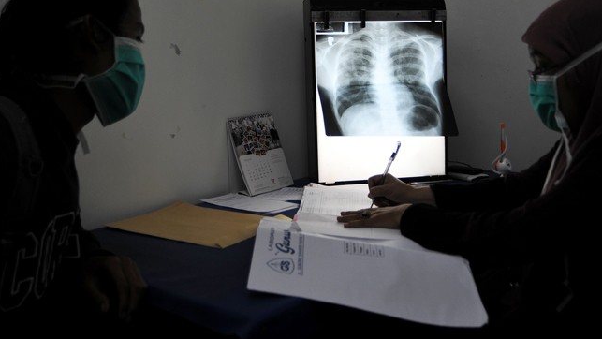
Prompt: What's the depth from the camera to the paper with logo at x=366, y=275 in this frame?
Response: 131 cm or so.

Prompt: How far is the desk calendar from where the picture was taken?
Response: 203 cm from the camera.

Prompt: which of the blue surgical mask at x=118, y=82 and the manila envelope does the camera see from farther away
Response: The farther one is the manila envelope.

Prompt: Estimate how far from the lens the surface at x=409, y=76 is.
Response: It's about 203 cm away.

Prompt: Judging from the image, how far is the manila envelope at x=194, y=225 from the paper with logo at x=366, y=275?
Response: It's about 49 cm.

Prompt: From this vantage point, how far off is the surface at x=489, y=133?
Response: That's 234 cm.

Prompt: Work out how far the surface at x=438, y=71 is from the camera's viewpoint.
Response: It's roughly 205 cm from the lens.

